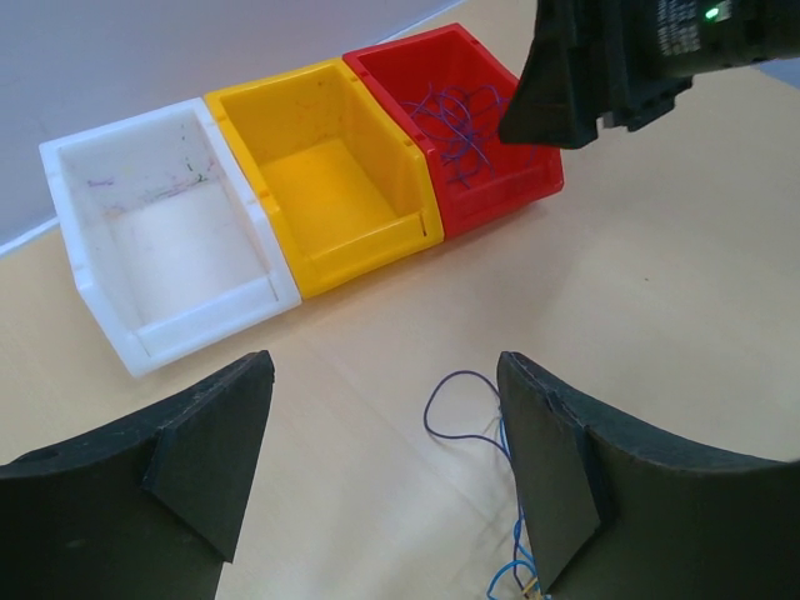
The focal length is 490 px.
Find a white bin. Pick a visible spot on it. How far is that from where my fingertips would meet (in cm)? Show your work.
Where the fingertips would meet: pixel (384, 360), depth: about 14.9 cm
White bin: pixel (176, 256), depth: about 39.5 cm
Forward = object depth - fingertip depth = 39.5 - 14.9 = 24.6 cm
Right of the fingertips: about -17.8 cm
Down from the fingertips: about -5.7 cm
Total distance = sqrt(forward^2 + right^2 + down^2) = sqrt(24.6^2 + (-17.8)^2 + (-5.7)^2) = 30.9 cm
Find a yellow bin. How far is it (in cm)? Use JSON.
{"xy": [340, 180], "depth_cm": 44.6}
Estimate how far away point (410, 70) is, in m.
0.463
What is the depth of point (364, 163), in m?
0.441
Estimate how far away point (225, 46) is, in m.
0.424
